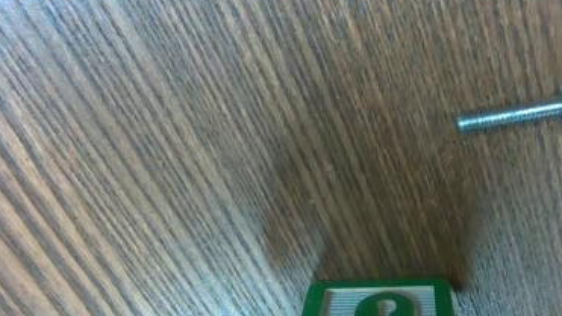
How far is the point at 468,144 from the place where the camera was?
0.087 meters

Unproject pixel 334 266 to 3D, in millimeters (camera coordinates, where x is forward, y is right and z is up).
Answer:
(103, 11, -23)

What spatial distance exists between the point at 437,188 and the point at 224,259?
4.8 centimetres

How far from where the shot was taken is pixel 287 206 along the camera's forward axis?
9.9 centimetres

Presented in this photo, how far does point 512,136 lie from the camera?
3.35 inches

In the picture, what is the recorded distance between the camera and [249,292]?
0.360 ft

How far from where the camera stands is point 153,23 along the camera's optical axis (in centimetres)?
9.0

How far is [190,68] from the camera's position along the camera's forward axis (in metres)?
0.092

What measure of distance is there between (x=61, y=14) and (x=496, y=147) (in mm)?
80

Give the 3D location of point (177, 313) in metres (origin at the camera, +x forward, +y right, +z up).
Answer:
(0.116, -0.024, -0.036)

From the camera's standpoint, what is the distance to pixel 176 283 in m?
0.112

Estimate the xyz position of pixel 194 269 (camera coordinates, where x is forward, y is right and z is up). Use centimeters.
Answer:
(11.0, -1.9, -2.5)

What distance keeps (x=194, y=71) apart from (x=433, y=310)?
0.202 feet

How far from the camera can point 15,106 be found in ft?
0.333

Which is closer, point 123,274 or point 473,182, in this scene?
point 473,182

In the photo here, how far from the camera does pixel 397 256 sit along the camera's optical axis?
0.325 feet

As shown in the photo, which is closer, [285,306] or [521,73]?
[521,73]

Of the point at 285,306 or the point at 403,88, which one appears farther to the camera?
the point at 285,306

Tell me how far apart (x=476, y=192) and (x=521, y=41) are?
0.094 feet

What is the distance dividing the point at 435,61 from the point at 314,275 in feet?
0.168

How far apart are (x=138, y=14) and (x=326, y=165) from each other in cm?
4.1
